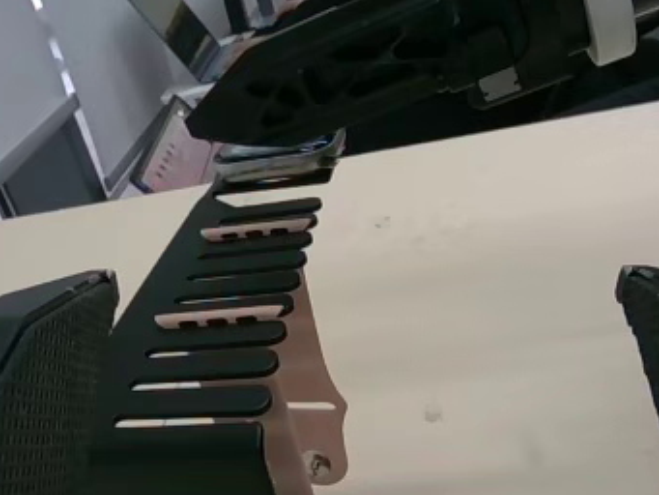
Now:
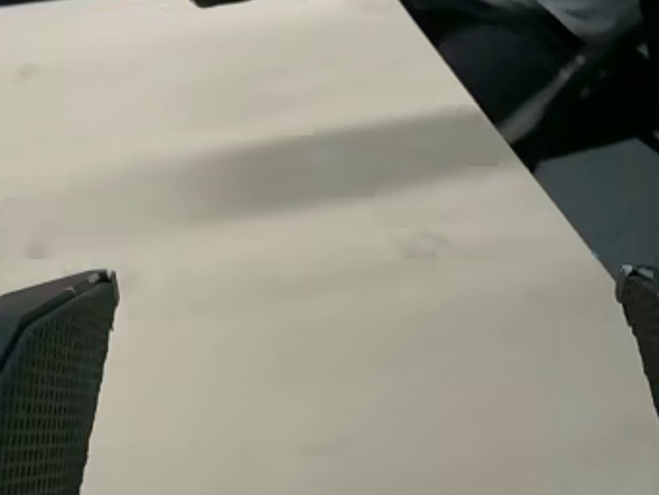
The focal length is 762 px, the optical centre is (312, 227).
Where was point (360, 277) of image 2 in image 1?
out of view
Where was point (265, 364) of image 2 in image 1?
out of view
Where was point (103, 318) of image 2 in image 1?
on the gripper
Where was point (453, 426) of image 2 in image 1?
out of view
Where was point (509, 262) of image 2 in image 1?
out of view
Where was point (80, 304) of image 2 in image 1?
on the gripper
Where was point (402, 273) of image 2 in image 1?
out of view
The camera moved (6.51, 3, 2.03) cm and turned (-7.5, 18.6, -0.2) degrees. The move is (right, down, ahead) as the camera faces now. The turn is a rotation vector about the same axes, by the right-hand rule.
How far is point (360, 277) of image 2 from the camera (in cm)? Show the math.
Match in image 1: out of view, so can't triangulate
Estimated depth ≈ 33.3 cm
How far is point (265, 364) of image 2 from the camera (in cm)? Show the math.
Match in image 1: out of view, so can't triangulate
Estimated depth ≈ 29.5 cm
